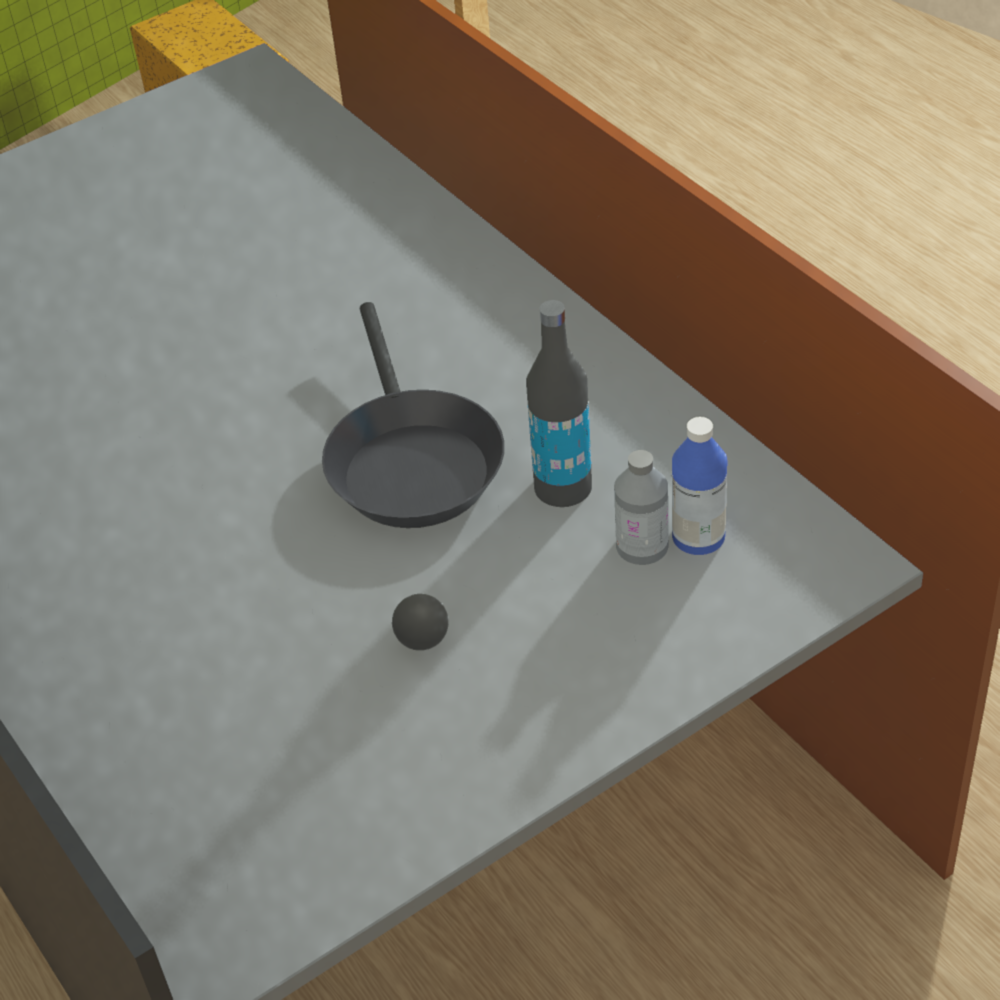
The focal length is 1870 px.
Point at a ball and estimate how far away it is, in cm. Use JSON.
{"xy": [420, 622], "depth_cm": 220.8}
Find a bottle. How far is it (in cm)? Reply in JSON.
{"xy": [699, 491], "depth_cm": 225.3}
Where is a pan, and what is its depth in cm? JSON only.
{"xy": [411, 449], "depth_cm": 249.7}
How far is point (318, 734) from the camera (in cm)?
217.6
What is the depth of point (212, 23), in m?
4.026
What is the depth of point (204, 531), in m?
2.421
